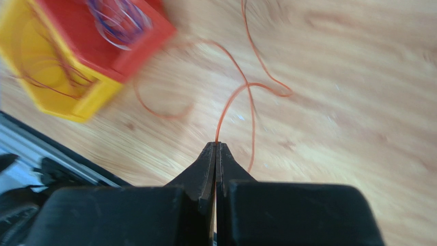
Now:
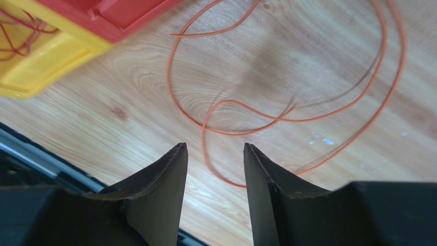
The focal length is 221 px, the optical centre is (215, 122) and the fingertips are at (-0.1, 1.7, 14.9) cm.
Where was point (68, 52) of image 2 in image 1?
[103, 92]
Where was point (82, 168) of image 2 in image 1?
[111, 171]
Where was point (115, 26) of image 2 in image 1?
[122, 74]
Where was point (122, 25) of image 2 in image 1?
[125, 74]
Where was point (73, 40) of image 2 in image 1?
[107, 85]
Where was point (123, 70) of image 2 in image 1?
[131, 100]
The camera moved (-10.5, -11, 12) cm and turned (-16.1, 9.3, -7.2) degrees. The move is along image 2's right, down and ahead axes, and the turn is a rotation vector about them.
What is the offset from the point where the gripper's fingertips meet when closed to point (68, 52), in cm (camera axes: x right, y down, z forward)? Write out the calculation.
In image 1: (103, 92)
Lens distortion: small
With the camera's turn undone = (103, 92) rotated by (16.1, -9.3, 7.2) degrees = (49, -3)
Parallax in y = -3 - 52 = -55 px
Pixels from centre = -3 - 122 = -125 px
Depth = (focal length × move down - pixels from centre × move ahead) / parallax = (221 × (-11) - (-125) × 12) / (-55) = (-2431 - (-1500)) / (-55) = -931 / (-55) = 16.9 cm
Right of the camera ≈ -11.5 cm
Down from the camera ≈ -5.4 cm
Offset = (right, down, depth) - fingertips = (-11.5, -5.4, 16.9) - (-0.1, 1.7, 14.9) = (-11.4, -7.1, 2.0) cm
Between the fingers? no
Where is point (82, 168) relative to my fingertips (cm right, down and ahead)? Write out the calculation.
In image 1: (111, 171)
Lens distortion: small
With the camera's turn undone = (111, 171) rotated by (16.1, -9.3, 7.2) degrees = (63, 93)
Parallax in y = 93 - 168 = -75 px
Pixels from centre = 93 - 122 = -29 px
Depth = (focal length × move down - pixels from centre × move ahead) / parallax = (221 × (-11) - (-29) × 12) / (-75) = (-2431 - (-348)) / (-75) = -2083 / (-75) = 27.8 cm
Right of the camera ≈ -17.0 cm
Down from the camera ≈ 5.8 cm
Offset = (right, down, depth) - fingertips = (-17.0, 5.8, 27.8) - (-0.1, 1.7, 14.9) = (-16.9, 4.1, 12.9) cm
Between the fingers? no
